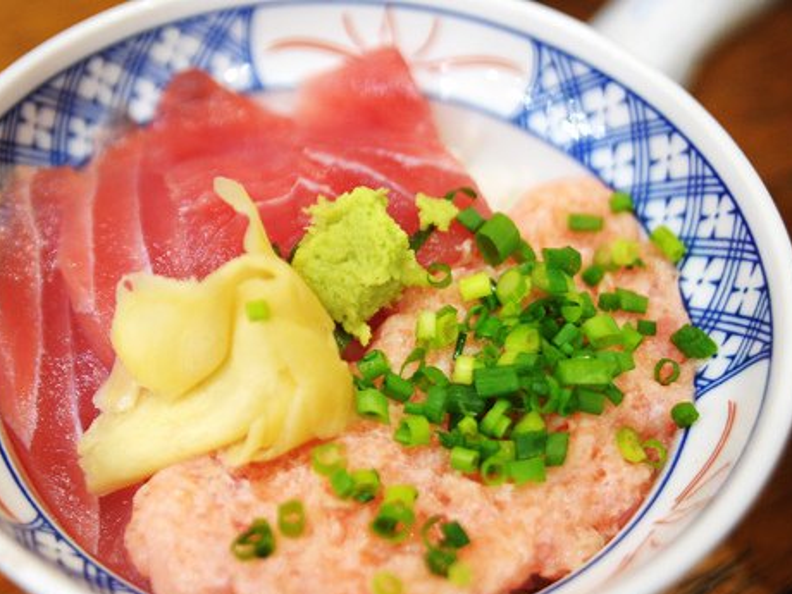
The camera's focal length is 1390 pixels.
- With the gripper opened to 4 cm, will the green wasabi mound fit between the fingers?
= Yes.
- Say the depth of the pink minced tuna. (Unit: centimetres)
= 20.6
